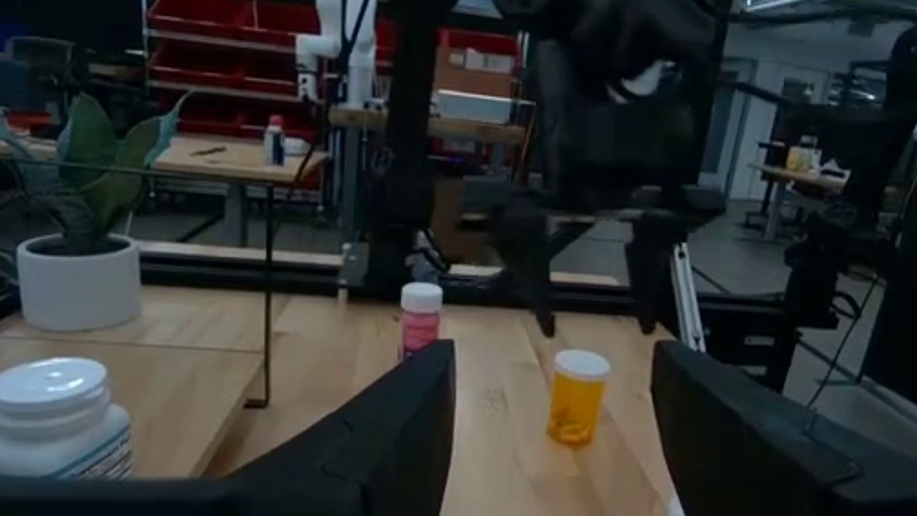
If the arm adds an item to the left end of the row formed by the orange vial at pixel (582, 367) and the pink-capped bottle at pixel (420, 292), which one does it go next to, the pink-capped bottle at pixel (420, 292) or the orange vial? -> the pink-capped bottle
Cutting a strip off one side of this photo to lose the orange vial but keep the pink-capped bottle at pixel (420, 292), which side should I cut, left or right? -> right
